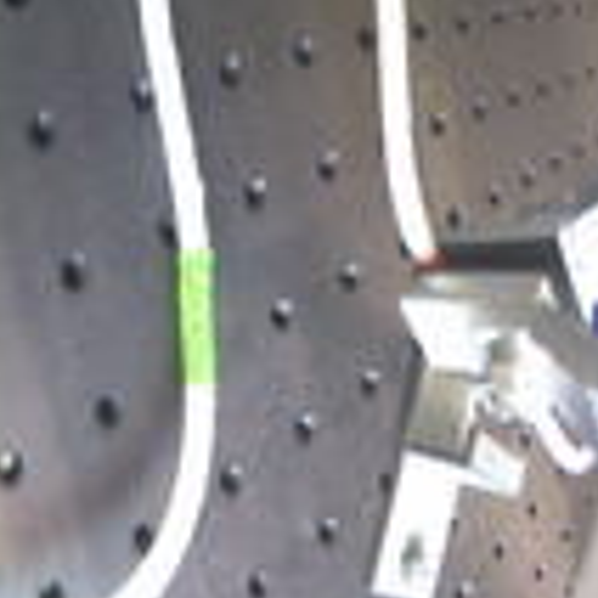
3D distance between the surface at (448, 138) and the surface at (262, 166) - 0.075 metres
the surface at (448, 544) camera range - 0.194 metres
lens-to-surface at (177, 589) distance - 0.136 metres
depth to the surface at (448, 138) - 0.192 metres
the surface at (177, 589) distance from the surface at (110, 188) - 0.073 metres
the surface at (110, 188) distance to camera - 0.127 metres
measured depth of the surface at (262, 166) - 0.150 metres
